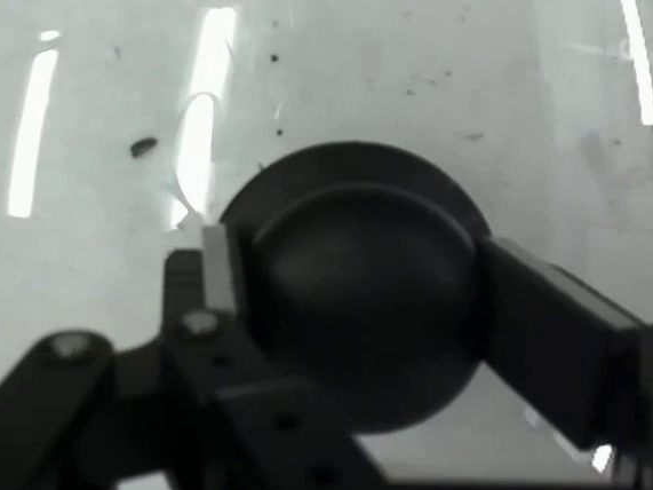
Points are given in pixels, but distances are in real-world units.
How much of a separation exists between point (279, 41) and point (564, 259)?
0.09m

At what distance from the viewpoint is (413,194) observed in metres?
0.16

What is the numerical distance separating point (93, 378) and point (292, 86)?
0.13m

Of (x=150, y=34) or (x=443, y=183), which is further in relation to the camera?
(x=150, y=34)

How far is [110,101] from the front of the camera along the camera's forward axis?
0.704ft

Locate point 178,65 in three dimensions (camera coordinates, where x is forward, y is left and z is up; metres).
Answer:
(0.214, 0.038, 0.047)

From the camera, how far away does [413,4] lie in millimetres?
216

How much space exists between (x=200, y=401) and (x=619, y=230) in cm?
15.3

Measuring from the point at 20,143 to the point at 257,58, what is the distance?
2.65 inches

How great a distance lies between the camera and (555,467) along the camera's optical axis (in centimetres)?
24.1

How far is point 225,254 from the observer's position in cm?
15.0

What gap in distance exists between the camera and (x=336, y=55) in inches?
8.55

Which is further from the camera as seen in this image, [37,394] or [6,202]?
[6,202]

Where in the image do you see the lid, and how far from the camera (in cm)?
(380, 58), 21.8 cm

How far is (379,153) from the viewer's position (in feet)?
0.56

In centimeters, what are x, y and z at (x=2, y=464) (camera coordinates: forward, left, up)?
(9.2, 3.6, -2.5)

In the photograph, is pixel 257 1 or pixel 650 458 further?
pixel 257 1

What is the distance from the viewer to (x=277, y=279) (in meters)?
0.15
